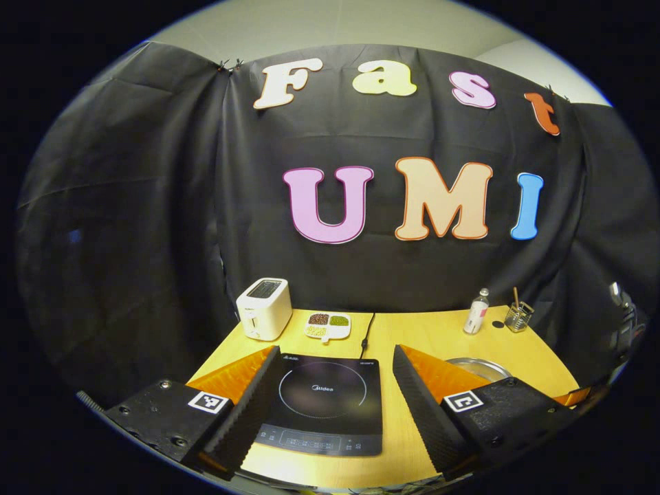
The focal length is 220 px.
- The stick seen at [515, 296] to the small divided dish seen at [328, 323], how far?
- 69.7 cm
- Quick one: depth of the small divided dish seen at [328, 323]?
- 73.0 cm
- Depth ordering question: the cooktop seen at [322, 402] in front of the white toaster seen at [265, 308] relative to the camera?
- yep
- What depth does the camera see the stick seen at [515, 296] at?
- 55.4 cm
- How far off is the bottle seen at [478, 311] from the white toaster seen at [265, 308]?
- 65.6 cm
- Looking at this photo, would you say point [354, 401] is nearer to the camera than point [361, 170]?
- yep
- Please determine how far apart point [361, 170] and the cooktop seen at [322, 402] are.
- 70.7 cm
- Report the depth value at the bottle seen at [478, 311].
- 54.2 cm
